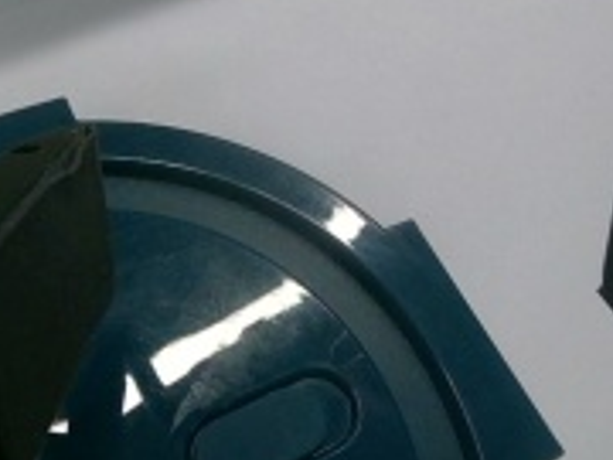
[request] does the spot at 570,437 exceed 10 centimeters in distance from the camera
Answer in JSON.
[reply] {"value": true}
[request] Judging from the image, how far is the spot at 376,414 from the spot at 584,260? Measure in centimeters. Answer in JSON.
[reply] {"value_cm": 12.9}
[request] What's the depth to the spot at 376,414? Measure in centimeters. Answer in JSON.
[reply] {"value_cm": 12.4}
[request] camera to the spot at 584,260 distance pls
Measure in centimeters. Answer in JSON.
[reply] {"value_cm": 22.8}
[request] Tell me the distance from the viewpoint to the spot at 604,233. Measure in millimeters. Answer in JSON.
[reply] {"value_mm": 234}
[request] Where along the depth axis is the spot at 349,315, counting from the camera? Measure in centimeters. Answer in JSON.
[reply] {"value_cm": 13.2}
